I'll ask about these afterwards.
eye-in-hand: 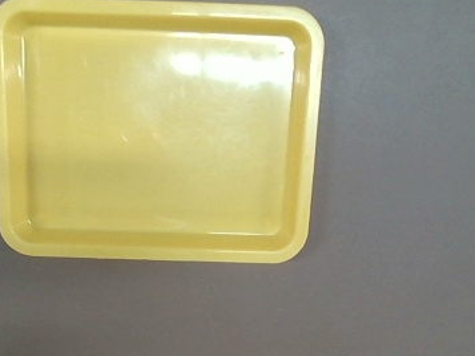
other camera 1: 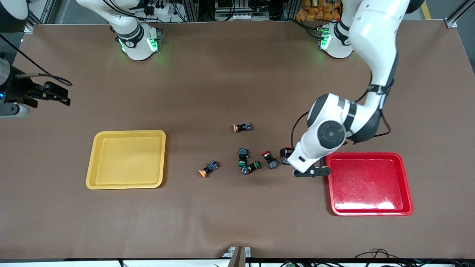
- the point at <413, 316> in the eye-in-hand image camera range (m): 0.609
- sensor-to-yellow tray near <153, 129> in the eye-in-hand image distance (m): 0.556
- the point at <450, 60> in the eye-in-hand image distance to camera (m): 0.570
